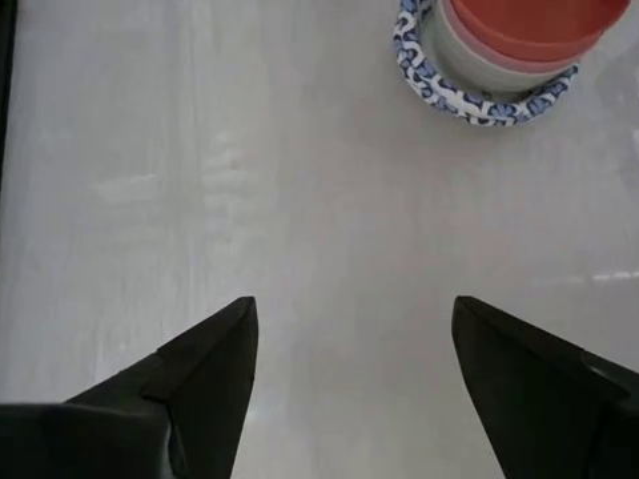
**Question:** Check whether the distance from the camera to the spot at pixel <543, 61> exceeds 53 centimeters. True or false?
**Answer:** False

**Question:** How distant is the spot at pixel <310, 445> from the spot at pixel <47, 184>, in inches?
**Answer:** About 13.9 inches

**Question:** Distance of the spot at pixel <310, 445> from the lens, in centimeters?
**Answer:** About 36.6 centimeters

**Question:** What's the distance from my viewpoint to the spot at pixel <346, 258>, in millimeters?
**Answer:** About 414 millimeters

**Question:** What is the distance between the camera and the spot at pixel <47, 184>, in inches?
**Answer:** About 16.5 inches

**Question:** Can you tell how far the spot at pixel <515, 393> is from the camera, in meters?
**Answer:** About 0.078 meters

